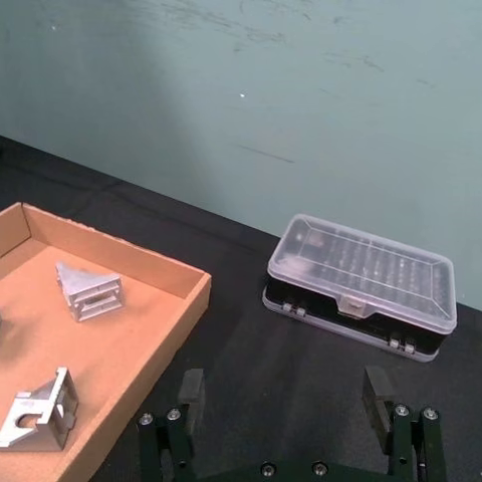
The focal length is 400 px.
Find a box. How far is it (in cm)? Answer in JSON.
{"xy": [370, 288], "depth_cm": 32.4}
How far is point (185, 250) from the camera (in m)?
0.406
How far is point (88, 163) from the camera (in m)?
0.920
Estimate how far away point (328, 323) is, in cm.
34.2
